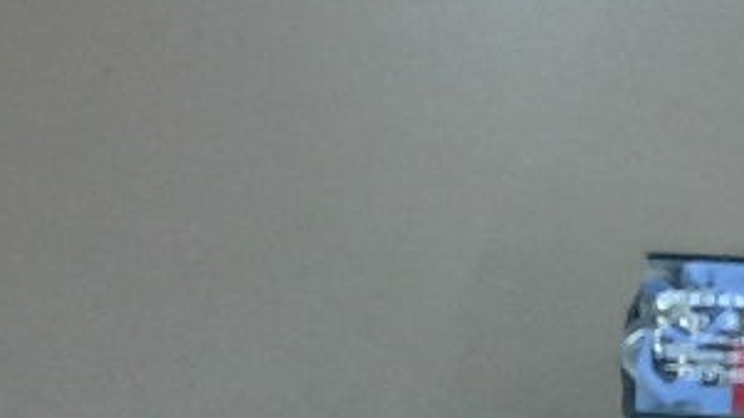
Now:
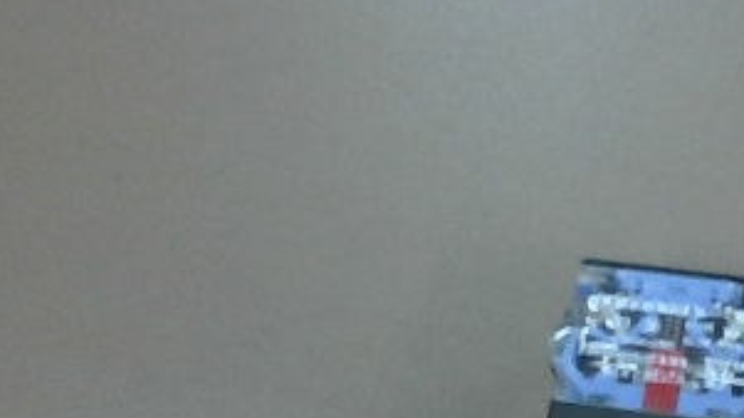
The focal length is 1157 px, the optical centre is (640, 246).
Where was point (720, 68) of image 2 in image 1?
out of view
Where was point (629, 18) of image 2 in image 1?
out of view
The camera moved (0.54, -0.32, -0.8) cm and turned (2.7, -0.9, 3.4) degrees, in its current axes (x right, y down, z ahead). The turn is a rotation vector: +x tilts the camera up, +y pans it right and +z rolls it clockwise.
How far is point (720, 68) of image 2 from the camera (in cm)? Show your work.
Match in image 1: out of view, so can't triangulate
Depth by eye ≈ 23.3 cm
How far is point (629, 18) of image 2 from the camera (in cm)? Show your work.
Match in image 1: out of view, so can't triangulate
Depth by eye ≈ 23.9 cm
